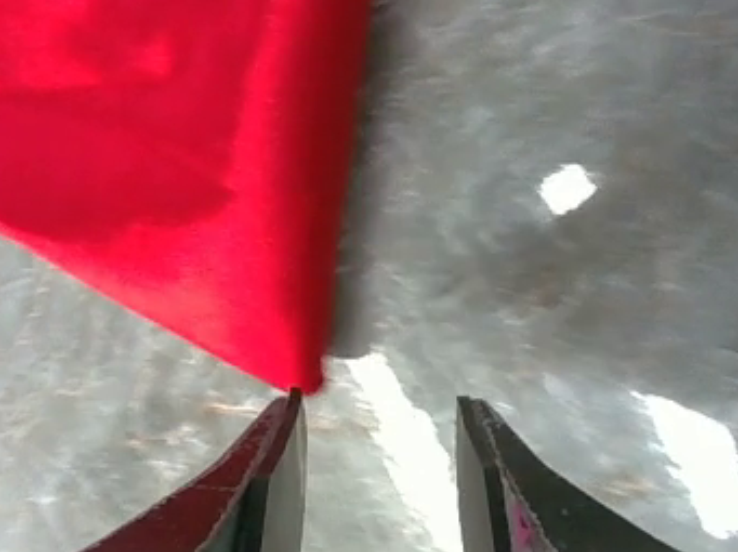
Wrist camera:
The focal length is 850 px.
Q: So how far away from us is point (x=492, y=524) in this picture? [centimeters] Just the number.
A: 9.8
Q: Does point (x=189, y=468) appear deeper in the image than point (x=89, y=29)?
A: yes
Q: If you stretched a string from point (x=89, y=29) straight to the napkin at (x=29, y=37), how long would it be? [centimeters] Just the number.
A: 1.8
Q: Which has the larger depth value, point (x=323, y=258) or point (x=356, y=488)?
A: point (x=356, y=488)
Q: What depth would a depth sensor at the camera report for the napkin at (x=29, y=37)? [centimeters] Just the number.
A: 18.5
